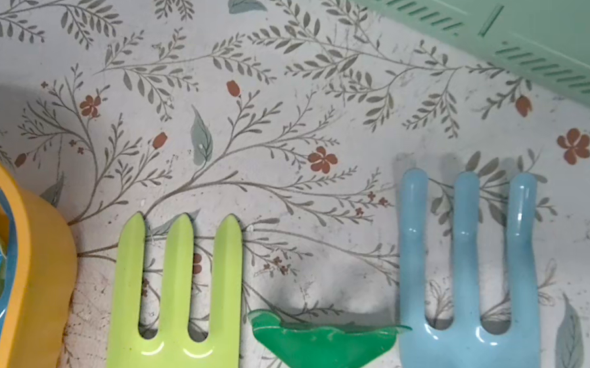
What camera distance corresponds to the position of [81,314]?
0.235 meters

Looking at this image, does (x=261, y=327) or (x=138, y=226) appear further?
(x=138, y=226)

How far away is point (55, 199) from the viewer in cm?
25.1

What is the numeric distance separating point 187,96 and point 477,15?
0.158m

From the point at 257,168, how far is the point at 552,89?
0.162m

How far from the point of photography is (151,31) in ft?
0.893

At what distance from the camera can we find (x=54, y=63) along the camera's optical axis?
0.886 feet

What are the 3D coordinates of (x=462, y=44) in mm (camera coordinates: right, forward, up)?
(89, 256, 69)

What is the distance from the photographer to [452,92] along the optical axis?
25.6 centimetres

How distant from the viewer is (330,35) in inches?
10.50

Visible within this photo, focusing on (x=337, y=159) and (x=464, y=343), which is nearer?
(x=464, y=343)

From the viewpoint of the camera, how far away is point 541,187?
242mm

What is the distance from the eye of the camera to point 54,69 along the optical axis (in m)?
0.269

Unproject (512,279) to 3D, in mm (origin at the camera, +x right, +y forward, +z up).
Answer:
(108, 228, -46)

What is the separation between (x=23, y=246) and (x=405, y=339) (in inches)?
7.24

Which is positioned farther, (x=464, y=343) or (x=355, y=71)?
(x=355, y=71)

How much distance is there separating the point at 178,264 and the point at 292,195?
7.2 centimetres

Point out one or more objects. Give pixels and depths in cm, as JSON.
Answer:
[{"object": "green rake", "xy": [323, 348], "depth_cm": 21.8}, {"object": "mustard-yellow storage box", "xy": [43, 281], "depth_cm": 19.3}]
